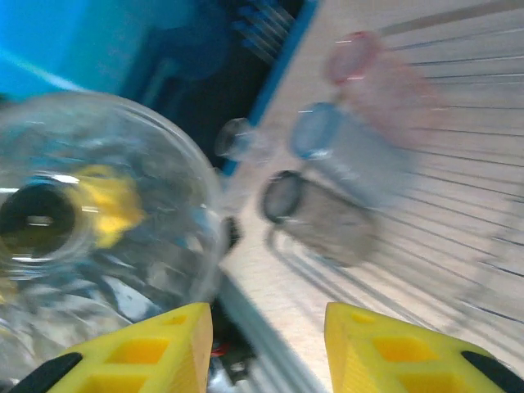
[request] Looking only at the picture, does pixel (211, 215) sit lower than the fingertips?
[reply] no
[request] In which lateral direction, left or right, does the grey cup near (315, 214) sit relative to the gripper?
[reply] right
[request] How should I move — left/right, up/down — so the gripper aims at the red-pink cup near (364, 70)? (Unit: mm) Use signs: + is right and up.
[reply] [99, 48]
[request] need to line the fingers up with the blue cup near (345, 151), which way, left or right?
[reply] right
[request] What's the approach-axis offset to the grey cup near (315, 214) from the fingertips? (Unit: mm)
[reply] 250
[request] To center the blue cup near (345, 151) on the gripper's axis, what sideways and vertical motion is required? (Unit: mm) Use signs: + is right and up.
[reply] [83, -31]
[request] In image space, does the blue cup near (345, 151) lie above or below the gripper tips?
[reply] above
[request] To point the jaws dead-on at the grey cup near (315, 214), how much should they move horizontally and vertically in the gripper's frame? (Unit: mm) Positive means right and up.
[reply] [57, -103]
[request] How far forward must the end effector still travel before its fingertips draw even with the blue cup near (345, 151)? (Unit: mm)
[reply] 254
